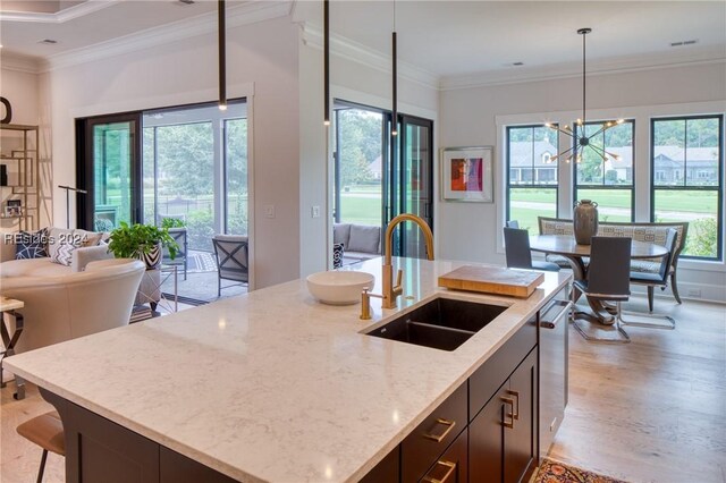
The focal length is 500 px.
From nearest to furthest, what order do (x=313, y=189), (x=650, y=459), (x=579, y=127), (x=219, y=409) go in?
(x=219, y=409) < (x=650, y=459) < (x=313, y=189) < (x=579, y=127)

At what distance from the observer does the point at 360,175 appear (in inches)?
356

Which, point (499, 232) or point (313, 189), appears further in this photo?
point (499, 232)

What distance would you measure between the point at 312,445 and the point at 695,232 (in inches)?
265

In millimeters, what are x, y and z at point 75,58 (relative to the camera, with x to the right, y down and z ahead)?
(-3679, -2344, 6461)

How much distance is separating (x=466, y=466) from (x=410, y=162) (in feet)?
18.7

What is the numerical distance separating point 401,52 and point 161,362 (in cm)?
530

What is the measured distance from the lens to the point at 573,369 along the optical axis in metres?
3.97

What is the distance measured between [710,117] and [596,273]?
9.96ft

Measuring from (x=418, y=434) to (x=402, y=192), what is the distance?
18.4ft

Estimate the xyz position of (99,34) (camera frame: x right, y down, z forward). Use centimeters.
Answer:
(-293, -230, 561)

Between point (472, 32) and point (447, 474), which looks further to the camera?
point (472, 32)

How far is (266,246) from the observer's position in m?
4.81

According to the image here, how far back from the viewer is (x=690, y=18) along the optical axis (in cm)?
483

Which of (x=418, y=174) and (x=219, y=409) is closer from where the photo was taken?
(x=219, y=409)

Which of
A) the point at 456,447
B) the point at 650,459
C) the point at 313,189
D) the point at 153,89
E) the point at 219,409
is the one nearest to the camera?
the point at 219,409

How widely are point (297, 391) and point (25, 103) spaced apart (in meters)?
7.60

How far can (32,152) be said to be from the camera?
7.04m

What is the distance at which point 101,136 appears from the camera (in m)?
6.42

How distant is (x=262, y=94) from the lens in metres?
4.72

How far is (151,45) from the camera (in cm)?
557

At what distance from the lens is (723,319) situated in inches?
210

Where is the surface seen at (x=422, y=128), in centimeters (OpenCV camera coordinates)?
(85, -162, 723)
